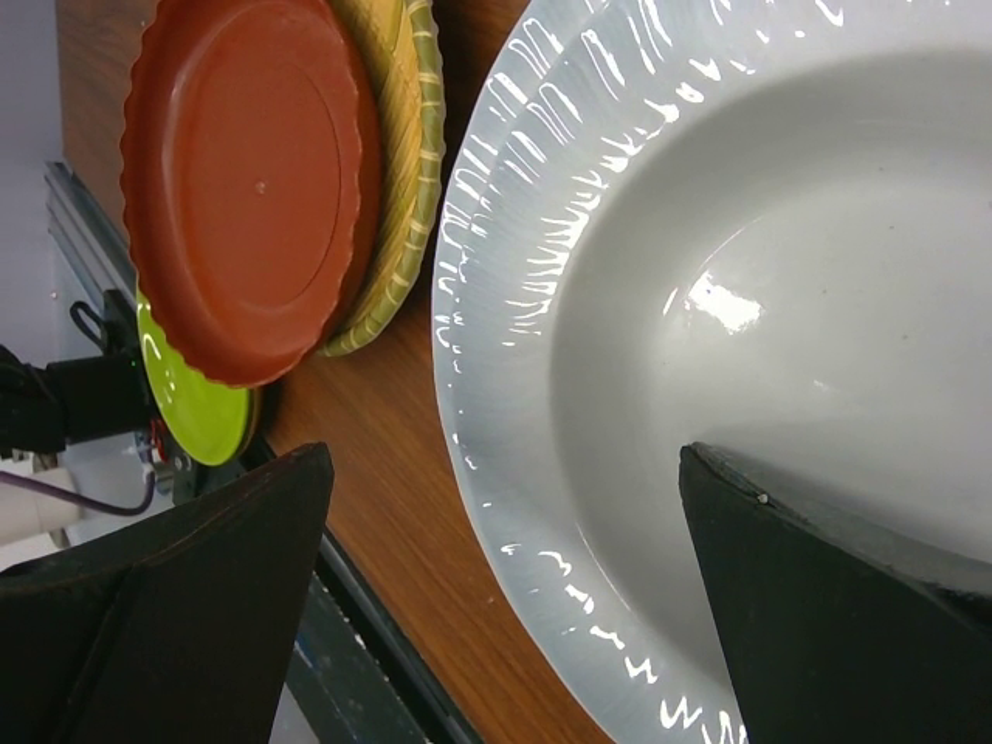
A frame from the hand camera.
**does the gripper need to shift left to line up with the lime green plate at (211,417)
Answer yes or no.**
yes

**side-to-side offset of the red-brown plate at (250,143) from fingertips**
left by 11.4 cm

**I need to center on the white plate at (718,217). Shift left or right?**
right

**Which way is the woven yellow plate at (394,31) from the gripper, left or right?**
left

